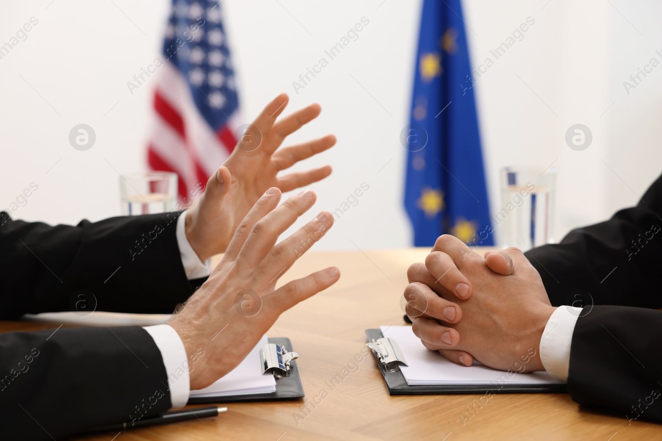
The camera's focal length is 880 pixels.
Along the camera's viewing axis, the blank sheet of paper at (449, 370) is 76 centimeters out.
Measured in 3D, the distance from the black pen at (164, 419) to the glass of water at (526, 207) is 62 centimeters.
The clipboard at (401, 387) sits 72 centimeters from the camera.
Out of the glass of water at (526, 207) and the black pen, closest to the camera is the black pen.
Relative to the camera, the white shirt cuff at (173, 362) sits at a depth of 70 centimeters.
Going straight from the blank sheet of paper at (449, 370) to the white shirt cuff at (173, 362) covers 24 centimeters.
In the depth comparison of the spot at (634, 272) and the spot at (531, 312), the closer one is the spot at (531, 312).
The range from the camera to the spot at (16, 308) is 95 centimeters.
